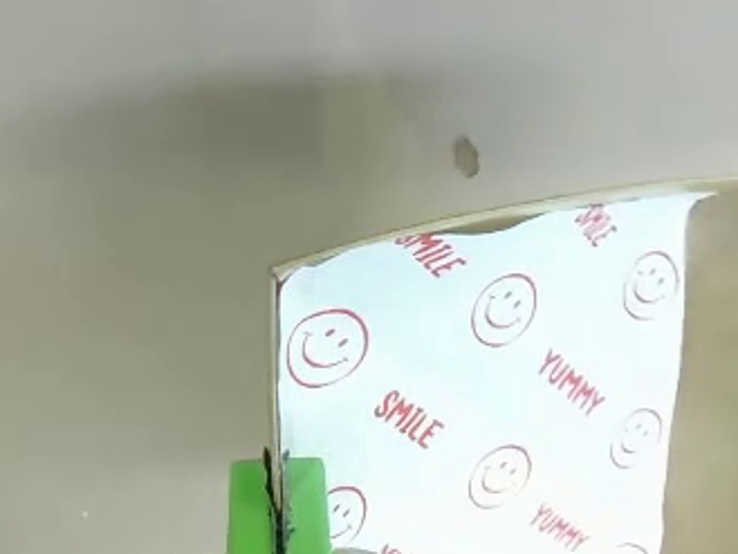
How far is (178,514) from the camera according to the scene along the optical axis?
334mm

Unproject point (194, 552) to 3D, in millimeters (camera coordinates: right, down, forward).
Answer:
(-75, 123, 341)

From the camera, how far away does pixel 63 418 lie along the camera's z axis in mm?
308

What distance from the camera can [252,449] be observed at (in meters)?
0.334

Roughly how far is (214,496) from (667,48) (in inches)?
10.92

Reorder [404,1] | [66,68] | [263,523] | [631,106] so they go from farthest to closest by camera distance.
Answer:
1. [631,106]
2. [404,1]
3. [66,68]
4. [263,523]

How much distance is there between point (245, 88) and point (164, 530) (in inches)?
7.49

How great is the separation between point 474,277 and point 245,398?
196 millimetres

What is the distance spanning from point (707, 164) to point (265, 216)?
20.6 cm

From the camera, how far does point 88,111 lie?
278mm

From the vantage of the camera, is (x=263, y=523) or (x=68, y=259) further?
(x=68, y=259)

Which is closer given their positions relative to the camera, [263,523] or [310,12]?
[263,523]

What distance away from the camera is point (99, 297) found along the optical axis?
29.8 centimetres

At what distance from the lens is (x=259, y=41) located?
0.287 meters

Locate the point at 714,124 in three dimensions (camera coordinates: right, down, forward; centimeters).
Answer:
(16.2, -6.9, 35.1)

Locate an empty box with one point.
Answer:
(548, 407)

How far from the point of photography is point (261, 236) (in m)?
0.309

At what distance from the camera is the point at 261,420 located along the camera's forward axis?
1.086 feet
